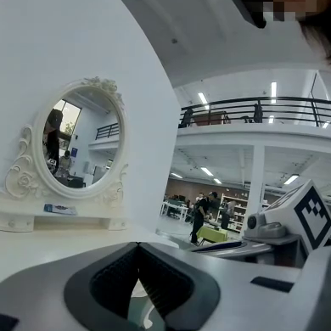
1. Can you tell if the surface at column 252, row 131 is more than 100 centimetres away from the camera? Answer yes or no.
yes
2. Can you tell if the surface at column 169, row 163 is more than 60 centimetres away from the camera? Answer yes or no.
yes
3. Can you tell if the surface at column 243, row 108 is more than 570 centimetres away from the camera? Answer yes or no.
no
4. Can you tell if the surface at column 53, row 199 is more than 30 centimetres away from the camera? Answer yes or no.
yes
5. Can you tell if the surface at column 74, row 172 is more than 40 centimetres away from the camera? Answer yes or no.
yes
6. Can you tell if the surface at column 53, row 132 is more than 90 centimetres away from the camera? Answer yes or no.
no
